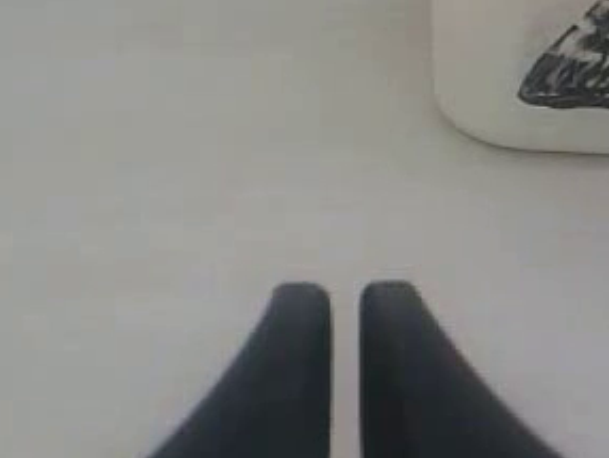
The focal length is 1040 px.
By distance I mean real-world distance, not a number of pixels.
Operator: Measure the straight-line distance from point (x=243, y=107) to point (x=582, y=320).
Robot: 0.219 metres
Operator: Which of point (x=243, y=107) and point (x=154, y=341) is the camera farther from?
Robot: point (x=243, y=107)
Operator: what is distance of point (x=507, y=399) to the camera
Robot: 0.380 metres
